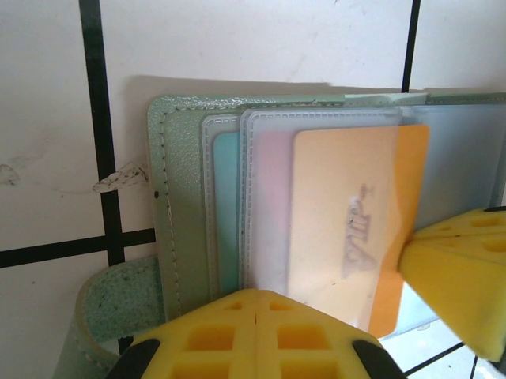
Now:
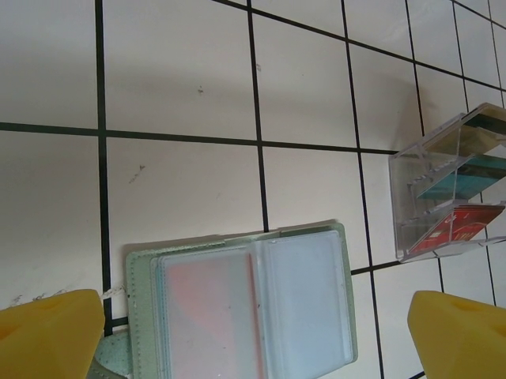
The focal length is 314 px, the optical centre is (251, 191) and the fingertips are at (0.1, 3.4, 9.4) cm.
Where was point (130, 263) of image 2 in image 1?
[157, 121]
